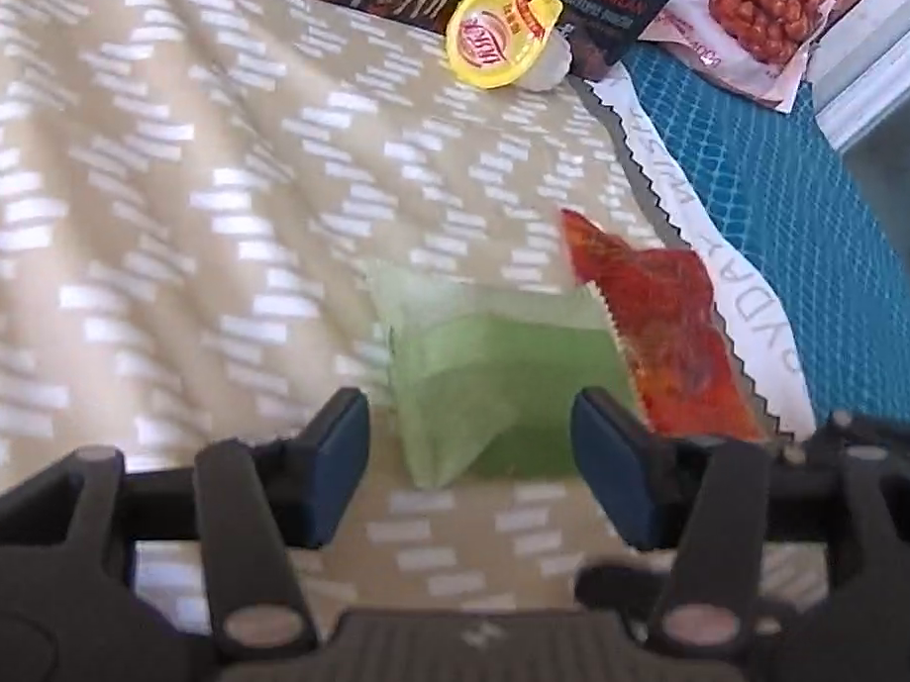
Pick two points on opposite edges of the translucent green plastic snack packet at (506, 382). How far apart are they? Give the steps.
True span ~ 4.9 cm
Opposite edges: (496, 287), (516, 475)
Apparent span = sqrt((516 - 496)**2 + (475 - 287)**2) = 189 px
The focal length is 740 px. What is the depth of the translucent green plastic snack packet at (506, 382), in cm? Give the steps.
Distance from the camera = focal length * true span / apparent span = 740 * 4.9 / 189 = 19.2 cm
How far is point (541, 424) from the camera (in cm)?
17.8
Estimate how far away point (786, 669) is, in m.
0.051
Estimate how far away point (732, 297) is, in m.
0.324
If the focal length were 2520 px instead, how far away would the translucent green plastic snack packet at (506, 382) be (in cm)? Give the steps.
Distance from the camera = focal length * true span / apparent span = 2520 * 4.9 / 189 = 65.3 cm
